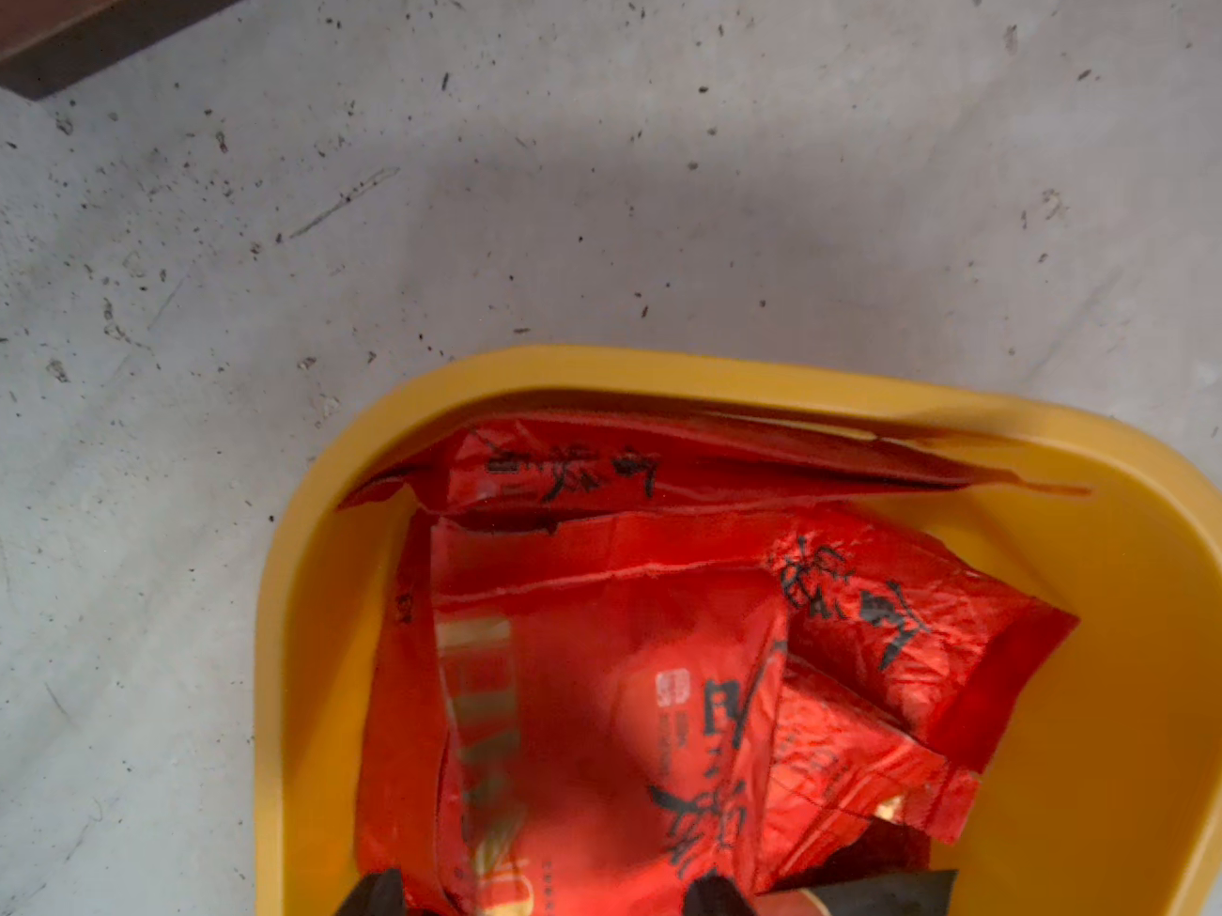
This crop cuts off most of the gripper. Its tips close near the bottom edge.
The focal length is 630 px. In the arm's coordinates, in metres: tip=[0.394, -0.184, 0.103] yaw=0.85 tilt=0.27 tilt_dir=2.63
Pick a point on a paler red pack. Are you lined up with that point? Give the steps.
Paler red pack: at (612, 688)
Going straight down, the gripper lands at: (553, 886)
Offset right in the picture ≈ 0.009 m
Offset up in the picture ≈ 0.031 m
Picture right, in the arm's axes = (cos(yaw), sin(yaw)) = (cos(0.85), sin(0.85)) = (0.660, 0.751)
Picture up, in the arm's axes = (-sin(yaw), cos(yaw)) = (-0.751, 0.660)
Move = offset right × picture right + offset up × picture up = 0.009 × (0.660, 0.751) + 0.031 × (-0.751, 0.660) = (-0.017, 0.027) m
Goal = tip + move = (0.394, -0.184) + (-0.017, 0.027) = (0.377, -0.157) m
Length of the move = √((-0.017)² + 0.027²) = 0.032 m
Lined up (within 0.02 m)? 0.032 ≥ 0.02, so no
